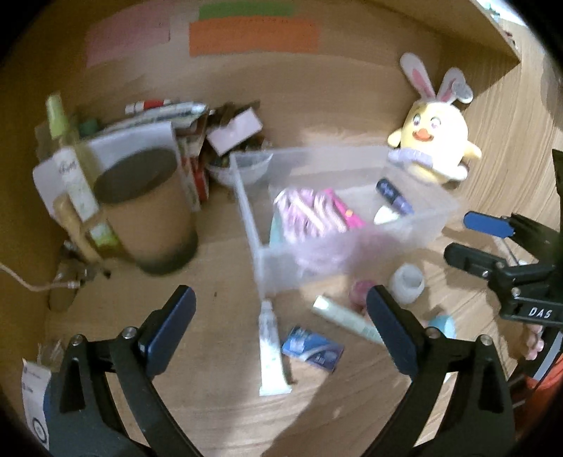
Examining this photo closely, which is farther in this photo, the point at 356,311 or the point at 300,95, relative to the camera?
the point at 300,95

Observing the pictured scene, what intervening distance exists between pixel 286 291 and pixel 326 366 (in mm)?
86

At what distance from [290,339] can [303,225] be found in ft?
0.381

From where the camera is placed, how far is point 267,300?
196 millimetres

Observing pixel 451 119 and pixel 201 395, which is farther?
pixel 451 119

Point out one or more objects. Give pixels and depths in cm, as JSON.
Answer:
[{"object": "small blue carton", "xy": [313, 348], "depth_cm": 16.0}, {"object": "white squeeze tube", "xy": [269, 346], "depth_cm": 15.7}]

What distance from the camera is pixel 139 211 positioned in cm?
15.1

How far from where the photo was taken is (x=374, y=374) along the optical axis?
0.144 metres

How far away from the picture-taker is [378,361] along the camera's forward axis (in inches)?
6.00

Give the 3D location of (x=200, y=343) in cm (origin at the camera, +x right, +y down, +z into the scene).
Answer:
(-7.3, 10.5, 16.5)

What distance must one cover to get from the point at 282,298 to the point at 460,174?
380 millimetres

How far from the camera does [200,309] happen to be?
0.190 meters

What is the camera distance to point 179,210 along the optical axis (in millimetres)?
192

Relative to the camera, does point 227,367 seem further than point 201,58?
No

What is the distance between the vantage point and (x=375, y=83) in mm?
326

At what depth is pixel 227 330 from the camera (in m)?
0.177

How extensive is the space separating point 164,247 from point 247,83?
0.897ft

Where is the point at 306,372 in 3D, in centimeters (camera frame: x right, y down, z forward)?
(2.1, 12.1, 15.0)
